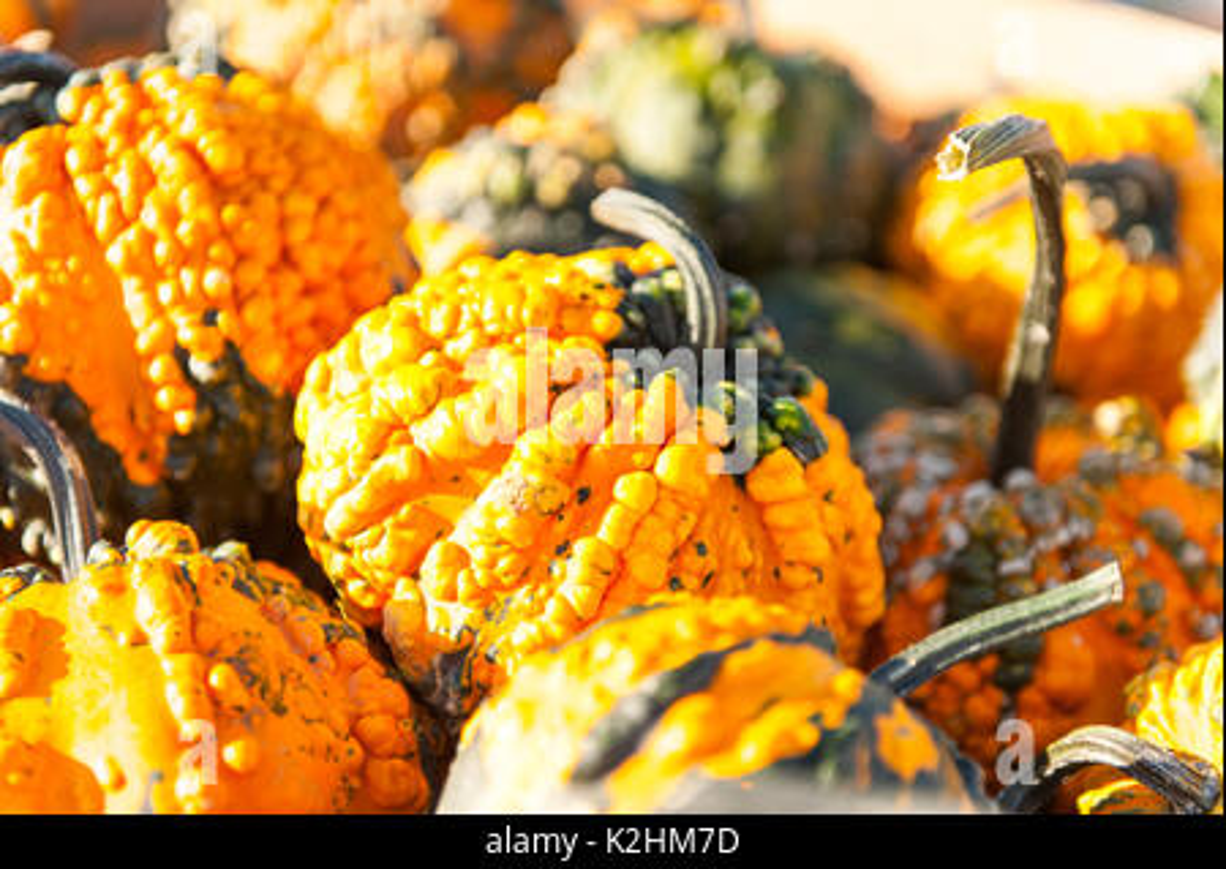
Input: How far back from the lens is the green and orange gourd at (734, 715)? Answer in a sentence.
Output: I'd estimate 0.330 m.
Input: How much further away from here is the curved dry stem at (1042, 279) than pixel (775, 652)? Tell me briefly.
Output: Close to 0.125 m.
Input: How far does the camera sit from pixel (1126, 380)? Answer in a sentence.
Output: The camera is 0.622 m from pixel (1126, 380).
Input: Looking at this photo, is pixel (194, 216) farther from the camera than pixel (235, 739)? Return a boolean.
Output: True
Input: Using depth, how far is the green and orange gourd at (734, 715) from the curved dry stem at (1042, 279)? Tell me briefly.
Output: About 0.170 m apart.
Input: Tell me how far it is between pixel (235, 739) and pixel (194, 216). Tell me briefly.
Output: roughly 0.114 m
